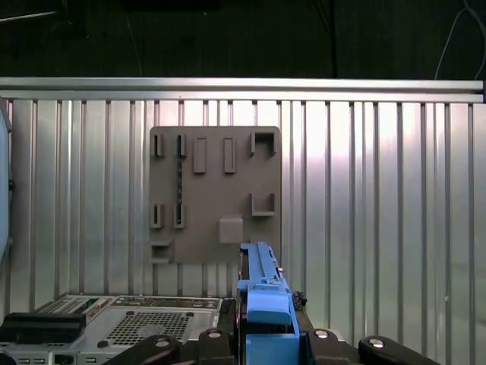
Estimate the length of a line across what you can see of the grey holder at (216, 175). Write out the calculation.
True size ≈ 21.1 cm
Edges: (215, 127), (215, 261)
Apparent size = 261 − 127 = 134 px
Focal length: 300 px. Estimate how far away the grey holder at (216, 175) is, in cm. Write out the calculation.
Depth = focal length × true size ÷ apparent size = 300 × 21.1 ÷ 134 = 47.2 cm
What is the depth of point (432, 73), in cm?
127.0
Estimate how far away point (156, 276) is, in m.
0.478
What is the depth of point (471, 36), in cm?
128.6
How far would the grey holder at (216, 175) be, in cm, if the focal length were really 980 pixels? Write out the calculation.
Depth = focal length × true size ÷ apparent size = 980 × 21.1 ÷ 134 = 154.3 cm
